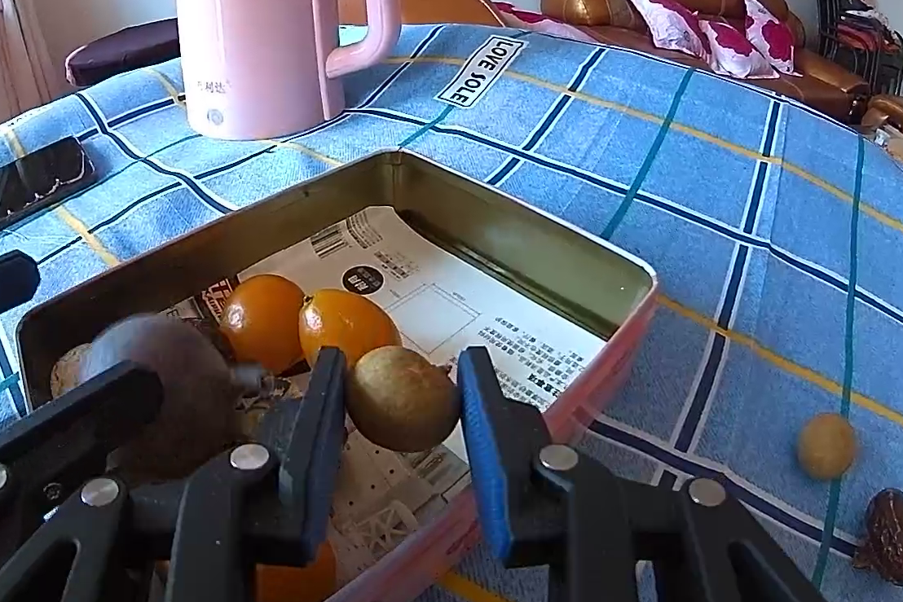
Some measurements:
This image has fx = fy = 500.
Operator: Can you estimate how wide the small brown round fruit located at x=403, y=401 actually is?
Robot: 2.7 cm
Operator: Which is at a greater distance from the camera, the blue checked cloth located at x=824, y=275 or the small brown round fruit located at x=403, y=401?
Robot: the blue checked cloth
